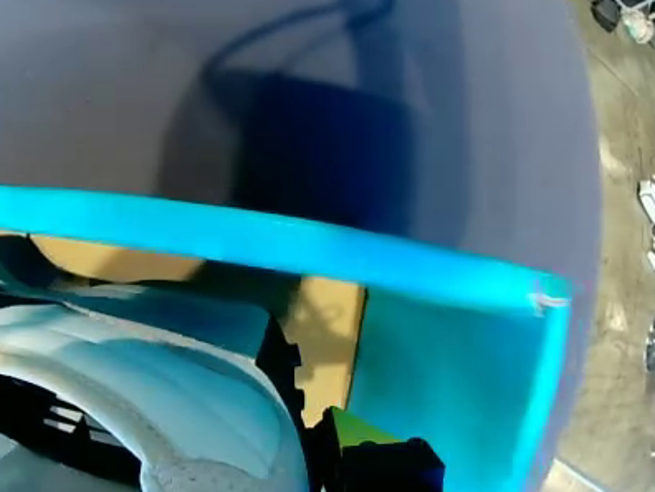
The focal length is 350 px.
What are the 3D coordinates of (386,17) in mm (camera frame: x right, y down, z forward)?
(46, -168, 215)

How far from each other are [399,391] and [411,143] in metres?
0.149

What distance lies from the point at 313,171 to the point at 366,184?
0.032m

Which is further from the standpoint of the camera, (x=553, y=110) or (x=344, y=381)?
(x=553, y=110)

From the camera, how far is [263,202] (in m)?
0.193

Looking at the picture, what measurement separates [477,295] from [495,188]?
0.620 feet

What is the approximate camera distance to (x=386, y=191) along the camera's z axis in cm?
20.8

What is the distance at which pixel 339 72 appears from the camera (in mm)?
206

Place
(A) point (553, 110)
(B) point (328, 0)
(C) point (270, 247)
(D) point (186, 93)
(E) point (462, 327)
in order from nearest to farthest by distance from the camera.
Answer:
(C) point (270, 247) < (E) point (462, 327) < (D) point (186, 93) < (B) point (328, 0) < (A) point (553, 110)

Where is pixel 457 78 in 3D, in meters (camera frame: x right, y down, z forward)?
(0.097, -0.123, 0.224)

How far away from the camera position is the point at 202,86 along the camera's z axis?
0.188 m

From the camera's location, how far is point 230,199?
0.622 feet

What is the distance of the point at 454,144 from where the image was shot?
0.722ft

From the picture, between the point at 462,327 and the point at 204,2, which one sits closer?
the point at 462,327

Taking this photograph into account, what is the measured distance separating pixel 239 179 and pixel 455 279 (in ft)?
0.500

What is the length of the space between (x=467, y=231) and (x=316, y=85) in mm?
133

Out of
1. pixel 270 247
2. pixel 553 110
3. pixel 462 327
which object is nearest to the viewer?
pixel 270 247

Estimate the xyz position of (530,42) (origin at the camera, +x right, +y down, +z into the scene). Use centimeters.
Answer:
(19.3, -19.3, 24.6)

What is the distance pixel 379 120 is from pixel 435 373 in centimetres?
15.7

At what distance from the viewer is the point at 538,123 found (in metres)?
0.240

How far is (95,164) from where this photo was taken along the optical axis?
0.173 metres

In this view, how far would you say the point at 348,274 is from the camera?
61 millimetres
